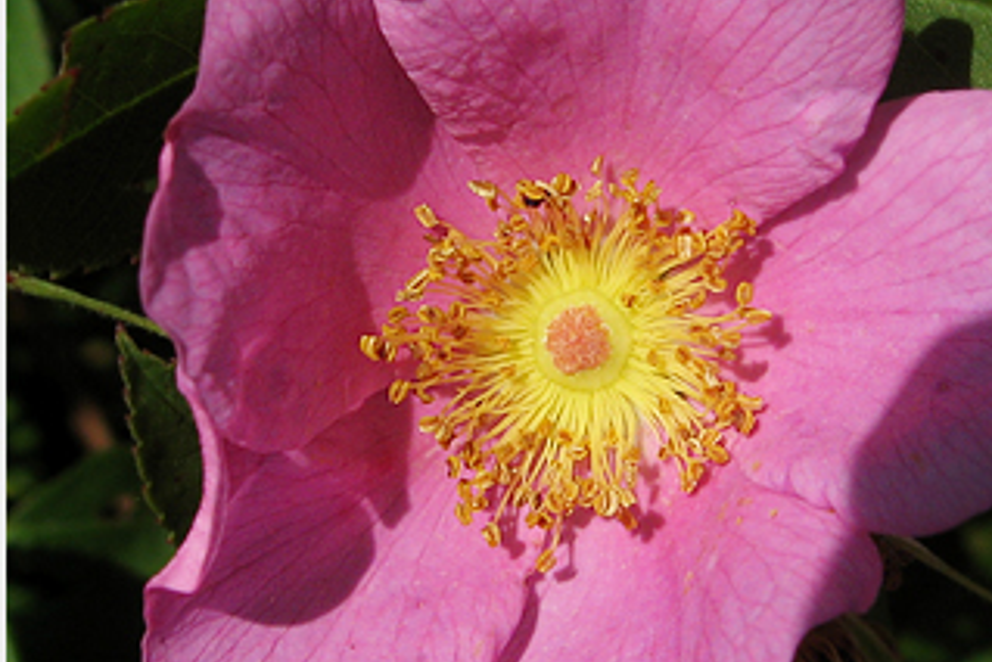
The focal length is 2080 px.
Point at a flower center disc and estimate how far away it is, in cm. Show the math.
Pixel: (570, 349)
Endpoints: (436, 439), (754, 228)
Size in the image = √((754 - 436)² + (439 - 228)²) = 382 px
True size ≈ 2.2 cm
Depth = focal length · true size / size in the image = 2080 · 2.2 / 382 = 12.0 cm
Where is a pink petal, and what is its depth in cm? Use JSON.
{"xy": [293, 178], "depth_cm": 10.5}
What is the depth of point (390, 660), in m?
0.11
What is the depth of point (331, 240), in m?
0.11
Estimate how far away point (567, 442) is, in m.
0.12
